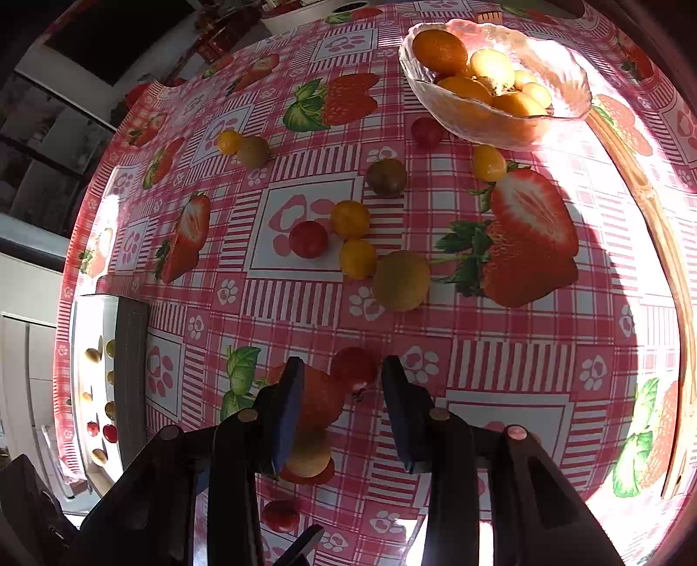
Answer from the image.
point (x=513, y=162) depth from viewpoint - 12.2 centimetres
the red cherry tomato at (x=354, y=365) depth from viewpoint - 11.7 centimetres
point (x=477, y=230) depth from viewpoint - 12.4 centimetres
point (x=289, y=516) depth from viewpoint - 11.3 centimetres
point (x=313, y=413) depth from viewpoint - 13.6 centimetres
